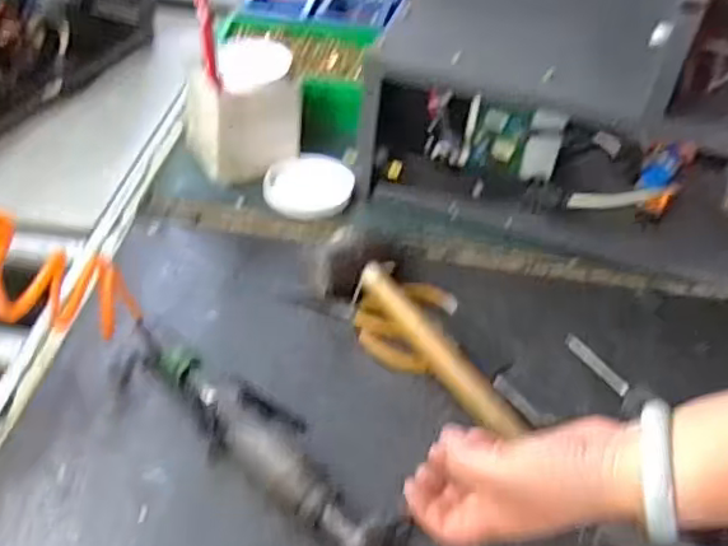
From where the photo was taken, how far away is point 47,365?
64.7 centimetres

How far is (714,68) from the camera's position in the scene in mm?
743

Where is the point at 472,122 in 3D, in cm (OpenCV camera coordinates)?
(12.1, -16.8, 83.6)

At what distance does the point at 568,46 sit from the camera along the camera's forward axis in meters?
0.800

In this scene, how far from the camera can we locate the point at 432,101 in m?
0.767

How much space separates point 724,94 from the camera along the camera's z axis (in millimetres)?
750

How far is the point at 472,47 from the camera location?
2.659ft

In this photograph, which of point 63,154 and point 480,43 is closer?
point 480,43

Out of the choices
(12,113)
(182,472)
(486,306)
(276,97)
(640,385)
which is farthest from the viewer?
(12,113)

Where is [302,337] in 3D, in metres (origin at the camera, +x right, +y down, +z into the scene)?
(-0.059, 0.062, 0.708)

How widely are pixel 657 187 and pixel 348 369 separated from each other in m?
0.384

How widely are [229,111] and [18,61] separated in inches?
12.61

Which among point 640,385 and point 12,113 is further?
point 12,113

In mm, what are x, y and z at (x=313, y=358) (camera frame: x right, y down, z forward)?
(-47, 79, 690)

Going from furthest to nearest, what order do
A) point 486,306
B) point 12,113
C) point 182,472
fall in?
point 12,113 → point 486,306 → point 182,472

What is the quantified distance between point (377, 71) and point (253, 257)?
232 mm

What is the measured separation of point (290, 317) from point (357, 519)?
24.4cm

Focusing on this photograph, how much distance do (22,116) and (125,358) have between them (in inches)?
17.78

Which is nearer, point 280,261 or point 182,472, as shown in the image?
point 182,472

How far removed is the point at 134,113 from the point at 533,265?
1.985 ft

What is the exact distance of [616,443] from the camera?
40.4 cm

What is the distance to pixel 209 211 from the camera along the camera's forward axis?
832mm

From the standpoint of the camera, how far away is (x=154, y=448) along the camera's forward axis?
23.36 inches
